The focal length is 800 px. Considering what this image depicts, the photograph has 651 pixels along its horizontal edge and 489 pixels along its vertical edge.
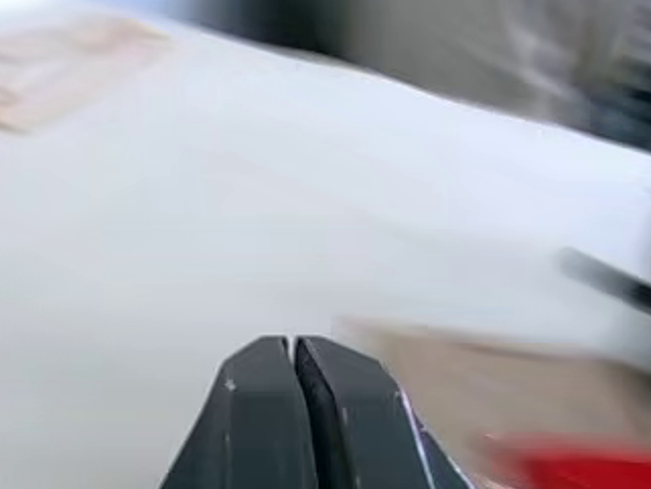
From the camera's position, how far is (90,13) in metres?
0.865

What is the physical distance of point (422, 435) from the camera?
0.072 m

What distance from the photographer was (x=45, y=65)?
0.707 m

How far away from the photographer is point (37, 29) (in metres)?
0.794

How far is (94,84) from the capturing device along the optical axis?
686 millimetres

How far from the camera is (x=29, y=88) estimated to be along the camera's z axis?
65.1 cm
